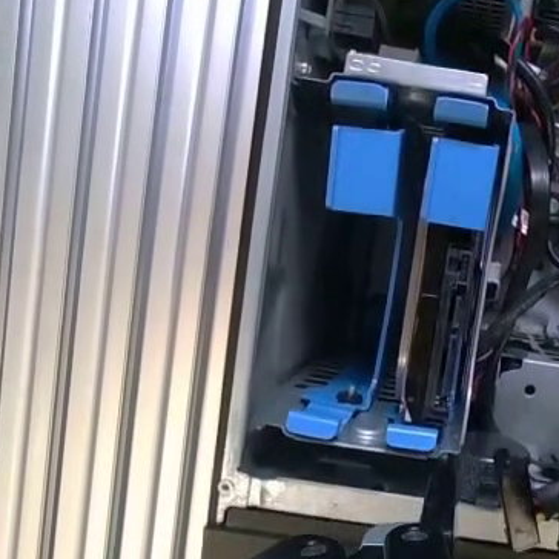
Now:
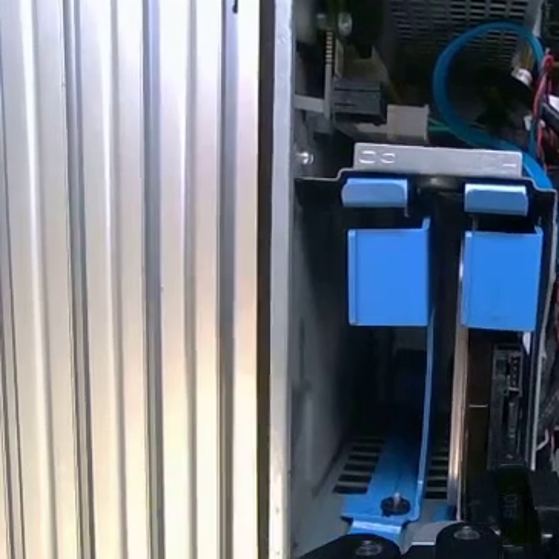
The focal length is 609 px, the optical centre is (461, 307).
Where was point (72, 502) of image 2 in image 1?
[48, 407]
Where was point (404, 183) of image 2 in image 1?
[386, 90]
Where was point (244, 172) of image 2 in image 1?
[249, 114]
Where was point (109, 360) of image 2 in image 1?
[101, 274]
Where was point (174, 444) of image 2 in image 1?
[152, 361]
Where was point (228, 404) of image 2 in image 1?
[207, 328]
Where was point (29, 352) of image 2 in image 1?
[27, 259]
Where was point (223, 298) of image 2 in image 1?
[215, 228]
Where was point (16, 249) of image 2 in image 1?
[27, 161]
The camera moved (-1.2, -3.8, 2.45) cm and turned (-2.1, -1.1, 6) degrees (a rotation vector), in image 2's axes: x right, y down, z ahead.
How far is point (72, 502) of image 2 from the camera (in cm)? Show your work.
In image 1: (48, 407)
Lens distortion: too large to triangulate
Depth ≈ 33.1 cm
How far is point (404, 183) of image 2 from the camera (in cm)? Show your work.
In image 1: (386, 90)
Lens distortion: small
With the camera's turn undone = (386, 90) rotated by (2.1, 1.1, -6) degrees = (373, 74)
Shift in y = 74 − 183 = -109 px
Pixels from centre = 74 − 307 = -233 px
Depth = (focal length × move down − pixels from centre × move ahead) / shift = (609 × (-3.8) − (-233) × 2.45) / (-109) = (-2314.2 − (-570.85)) / (-109) = -1743.35 / (-109) = 16.0 cm
